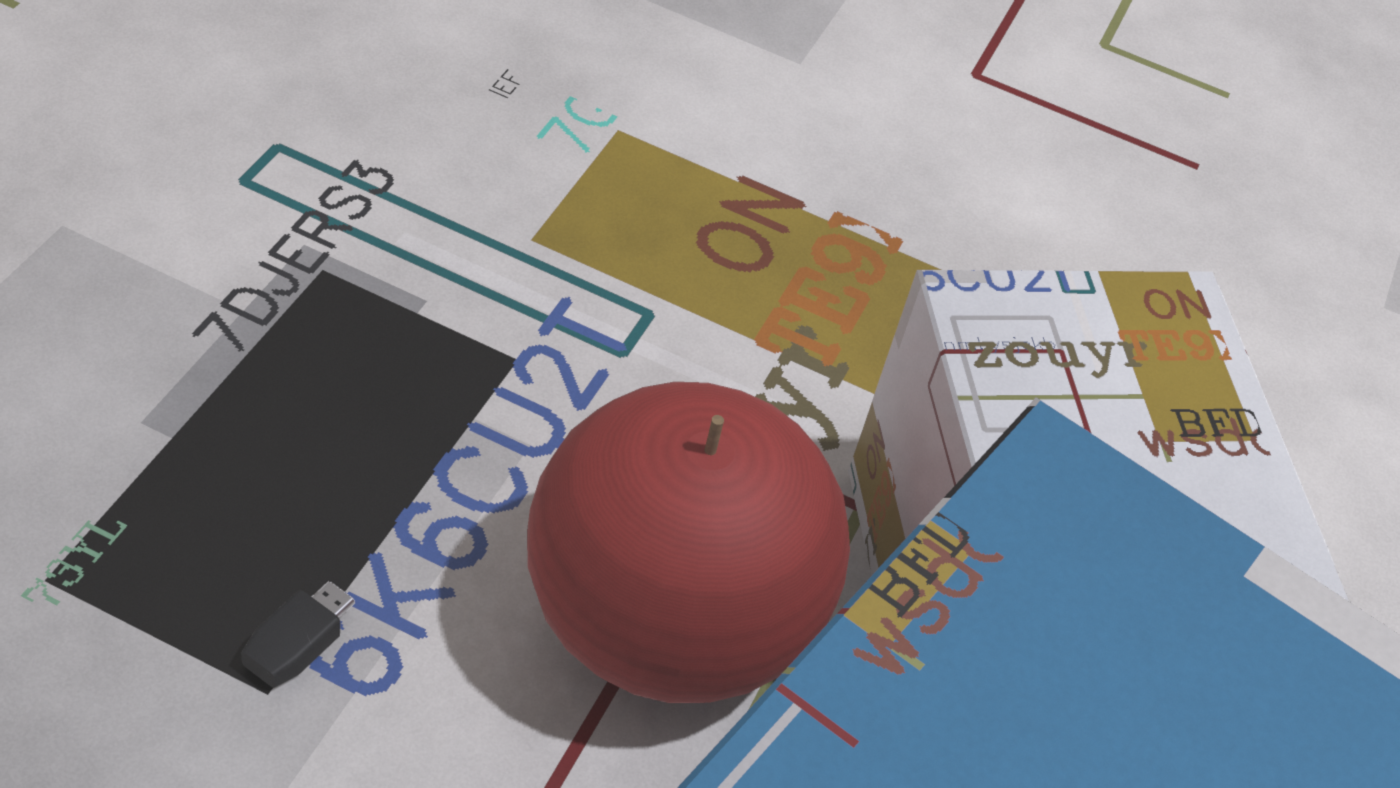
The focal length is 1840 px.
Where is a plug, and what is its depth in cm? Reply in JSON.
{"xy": [296, 634], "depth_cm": 40.5}
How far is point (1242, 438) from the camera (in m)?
0.391
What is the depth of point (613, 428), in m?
0.388
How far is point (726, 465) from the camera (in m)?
0.379
